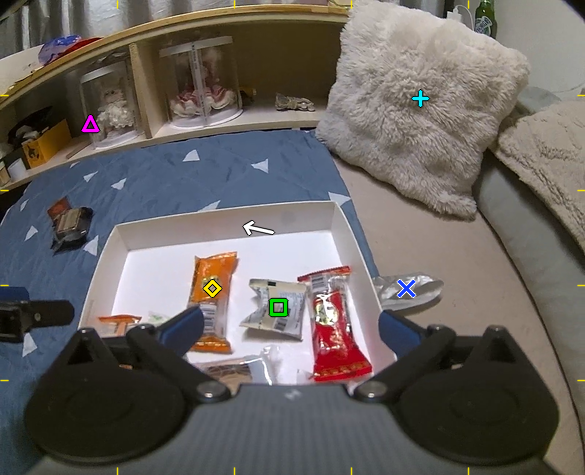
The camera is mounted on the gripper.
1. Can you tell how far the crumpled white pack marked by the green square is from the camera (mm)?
279 mm
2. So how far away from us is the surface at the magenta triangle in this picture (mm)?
506 mm
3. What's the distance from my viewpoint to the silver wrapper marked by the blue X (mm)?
319 mm
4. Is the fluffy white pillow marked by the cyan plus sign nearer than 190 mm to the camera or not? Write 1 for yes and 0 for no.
0
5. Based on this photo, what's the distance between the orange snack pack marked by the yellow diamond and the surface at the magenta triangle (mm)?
618 mm
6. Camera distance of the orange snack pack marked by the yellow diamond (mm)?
286 mm
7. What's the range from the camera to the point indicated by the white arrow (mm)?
370 mm
